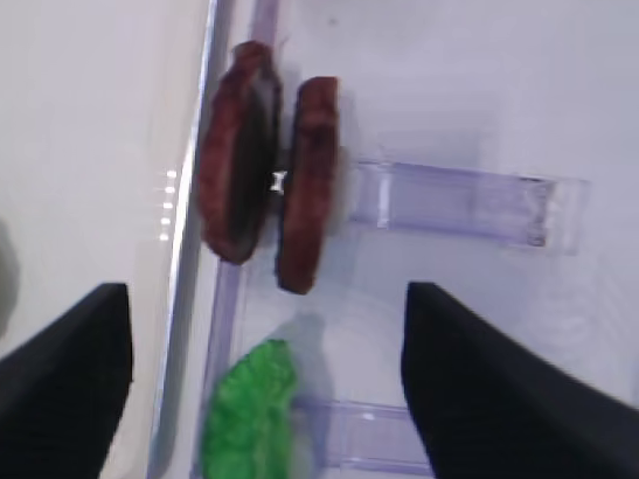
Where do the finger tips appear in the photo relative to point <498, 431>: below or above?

Above.

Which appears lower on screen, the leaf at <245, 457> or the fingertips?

The leaf at <245, 457>.

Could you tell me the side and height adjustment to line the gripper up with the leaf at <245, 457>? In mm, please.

Left: 10 millimetres; down: 142 millimetres.

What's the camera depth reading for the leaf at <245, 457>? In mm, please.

269 millimetres.

